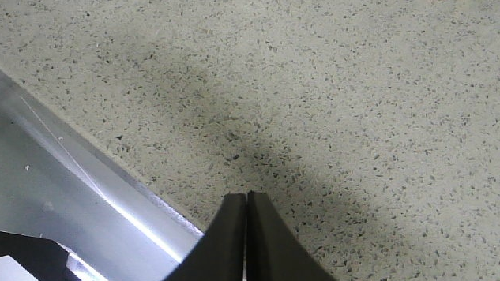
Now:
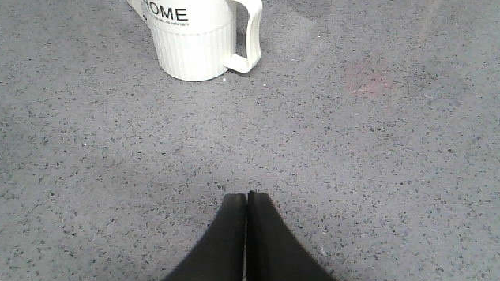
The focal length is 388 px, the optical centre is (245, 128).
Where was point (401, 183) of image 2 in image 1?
[471, 85]
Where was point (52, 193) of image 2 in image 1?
[88, 14]
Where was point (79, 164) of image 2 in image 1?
out of view
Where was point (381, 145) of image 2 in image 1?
[458, 40]
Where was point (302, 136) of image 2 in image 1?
[372, 11]
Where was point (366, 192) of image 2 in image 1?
[431, 86]
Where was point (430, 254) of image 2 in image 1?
[483, 161]
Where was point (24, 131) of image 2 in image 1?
out of view
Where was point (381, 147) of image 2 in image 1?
[458, 42]
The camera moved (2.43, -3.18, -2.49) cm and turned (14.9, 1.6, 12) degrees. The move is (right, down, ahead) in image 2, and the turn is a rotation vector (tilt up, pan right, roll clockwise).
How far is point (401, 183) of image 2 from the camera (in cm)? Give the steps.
In image 1: (471, 85)
Lens distortion: small
With the camera's turn undone = (471, 85) rotated by (-14.9, -1.6, -12) degrees = (452, 142)
Parallax in x = 452 − 401 = 51 px
Pixels from centre = 452 − 245 = 207 px
Depth = (focal length × move right − pixels from centre × move ahead) ÷ parallax = (388 × 2.43 − 207 × (-2.49)) ÷ 51 = (942.84 − (-515.43)) ÷ 51 = 1458.27 ÷ 51 = 28.6 cm
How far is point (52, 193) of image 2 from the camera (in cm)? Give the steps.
In image 1: (88, 14)
Lens distortion: small
With the camera's turn undone = (88, 14) rotated by (-14.9, -1.6, -12) degrees = (71, 152)
Parallax in y = 152 − 193 = -41 px
Pixels from centre = 152 − 128 = 24 px
Depth = (focal length × move down − pixels from centre × move ahead) ÷ parallax = (388 × (-3.18) − 24 × (-2.49)) ÷ (-41) = (-1233.84 − (-59.76)) ÷ (-41) = -1174.08 ÷ (-41) = 28.6 cm
